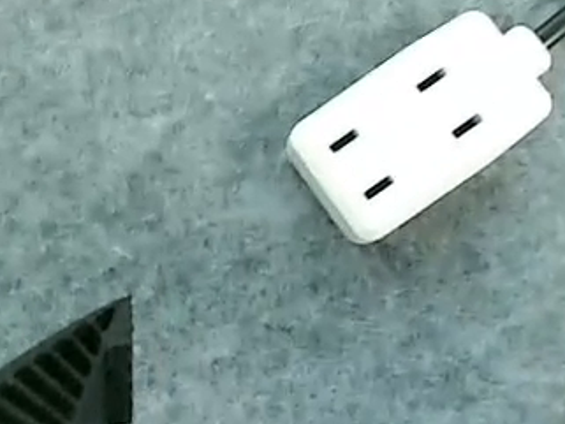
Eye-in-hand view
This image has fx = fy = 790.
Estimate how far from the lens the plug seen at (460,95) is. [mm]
160mm.
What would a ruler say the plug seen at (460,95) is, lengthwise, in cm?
5.5cm.
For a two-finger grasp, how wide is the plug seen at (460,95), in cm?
2.9cm.
